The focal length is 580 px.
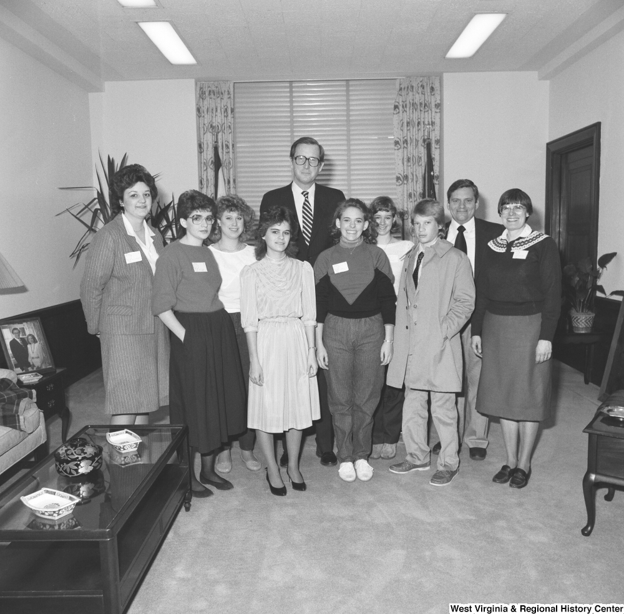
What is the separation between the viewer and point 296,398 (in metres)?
2.84

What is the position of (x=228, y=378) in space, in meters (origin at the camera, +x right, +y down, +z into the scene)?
(-0.42, 0.36, 2.88)

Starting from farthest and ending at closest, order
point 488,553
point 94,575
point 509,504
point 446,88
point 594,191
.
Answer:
1. point 446,88
2. point 594,191
3. point 509,504
4. point 488,553
5. point 94,575

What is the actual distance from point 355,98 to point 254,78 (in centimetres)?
113

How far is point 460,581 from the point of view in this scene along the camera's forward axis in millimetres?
2115

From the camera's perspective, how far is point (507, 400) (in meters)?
2.87

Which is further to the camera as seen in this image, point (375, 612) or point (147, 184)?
point (147, 184)

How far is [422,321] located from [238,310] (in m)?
0.96

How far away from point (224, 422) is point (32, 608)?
1197 millimetres

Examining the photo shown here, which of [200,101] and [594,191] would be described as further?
[200,101]

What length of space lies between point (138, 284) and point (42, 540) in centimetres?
134

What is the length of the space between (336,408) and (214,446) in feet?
2.18

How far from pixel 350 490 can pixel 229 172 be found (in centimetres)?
436

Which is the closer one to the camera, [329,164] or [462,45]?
[462,45]

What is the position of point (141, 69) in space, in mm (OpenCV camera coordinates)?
(-1700, -2377, 5750)

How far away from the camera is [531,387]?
9.25 feet

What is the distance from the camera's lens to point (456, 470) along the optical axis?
304cm

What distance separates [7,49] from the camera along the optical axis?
441cm

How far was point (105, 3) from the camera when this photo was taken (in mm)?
4098

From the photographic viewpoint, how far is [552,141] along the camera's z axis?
19.5ft

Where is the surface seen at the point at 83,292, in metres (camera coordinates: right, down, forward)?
(-1.09, -0.07, 2.75)

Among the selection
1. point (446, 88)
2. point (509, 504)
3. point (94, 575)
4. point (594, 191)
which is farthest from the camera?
point (446, 88)

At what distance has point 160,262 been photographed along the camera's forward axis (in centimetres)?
274
